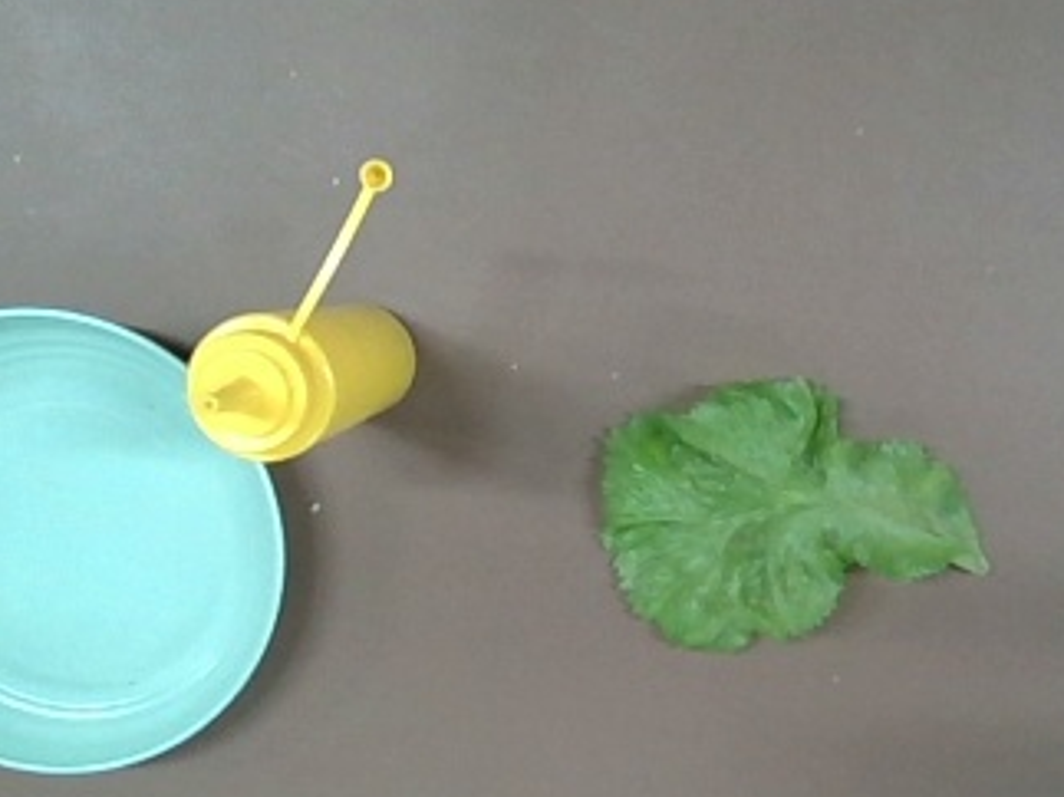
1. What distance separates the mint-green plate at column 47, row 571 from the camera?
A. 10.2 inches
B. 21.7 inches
B
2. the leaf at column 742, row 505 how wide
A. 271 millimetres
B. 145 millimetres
B
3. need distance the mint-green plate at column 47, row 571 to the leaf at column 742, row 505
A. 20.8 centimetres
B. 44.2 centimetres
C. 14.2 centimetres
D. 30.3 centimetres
D
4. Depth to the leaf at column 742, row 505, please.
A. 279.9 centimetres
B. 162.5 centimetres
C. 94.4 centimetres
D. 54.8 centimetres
D
